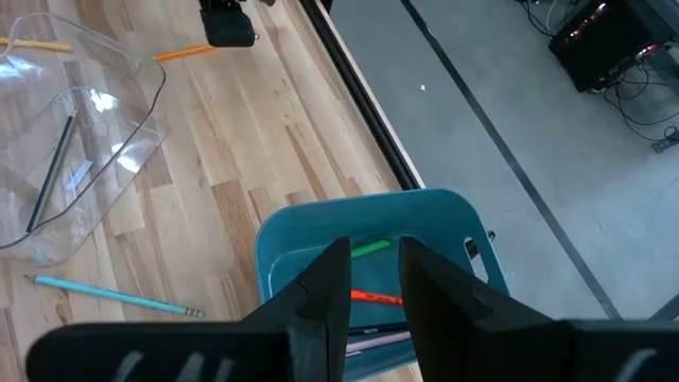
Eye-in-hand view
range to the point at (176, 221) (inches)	17.3
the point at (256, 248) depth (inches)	13.4
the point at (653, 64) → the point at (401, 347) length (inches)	144.3
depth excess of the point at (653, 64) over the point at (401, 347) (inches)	94.1
